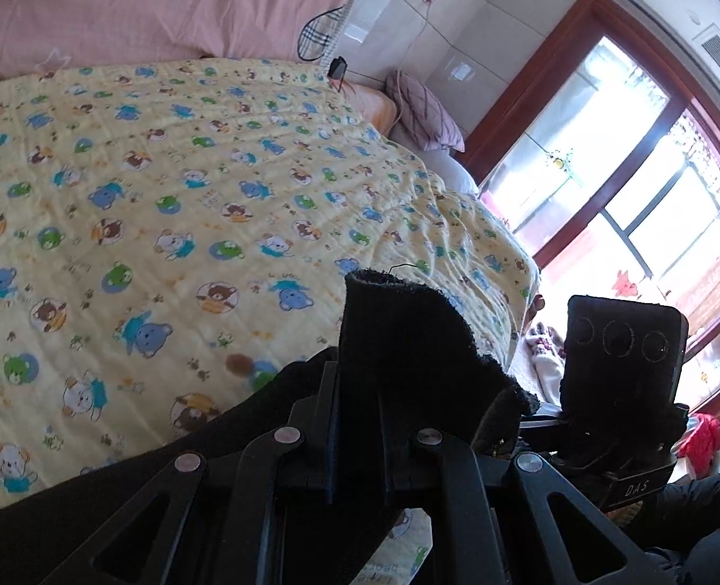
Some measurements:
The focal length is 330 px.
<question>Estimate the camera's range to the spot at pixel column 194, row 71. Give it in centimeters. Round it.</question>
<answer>It's about 44 centimeters away.</answer>
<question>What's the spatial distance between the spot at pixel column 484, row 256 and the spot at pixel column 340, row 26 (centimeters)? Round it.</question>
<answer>They're about 74 centimeters apart.</answer>
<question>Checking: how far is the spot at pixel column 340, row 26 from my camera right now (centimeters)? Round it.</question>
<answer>69 centimeters.</answer>
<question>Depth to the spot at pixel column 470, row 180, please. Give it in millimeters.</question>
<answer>Close to 1688 millimeters.</answer>
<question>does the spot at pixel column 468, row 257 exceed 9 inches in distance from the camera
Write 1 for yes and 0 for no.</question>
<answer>1</answer>
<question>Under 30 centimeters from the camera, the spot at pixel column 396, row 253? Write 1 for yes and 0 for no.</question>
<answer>0</answer>
